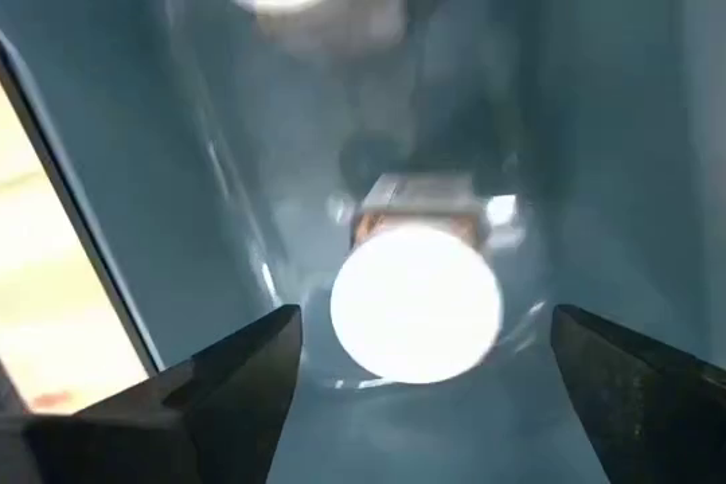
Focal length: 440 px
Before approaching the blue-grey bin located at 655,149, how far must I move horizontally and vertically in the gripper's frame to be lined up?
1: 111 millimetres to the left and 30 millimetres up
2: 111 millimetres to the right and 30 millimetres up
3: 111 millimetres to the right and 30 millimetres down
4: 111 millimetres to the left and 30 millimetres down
2
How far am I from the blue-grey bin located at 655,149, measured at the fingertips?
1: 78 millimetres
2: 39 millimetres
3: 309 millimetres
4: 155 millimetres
4
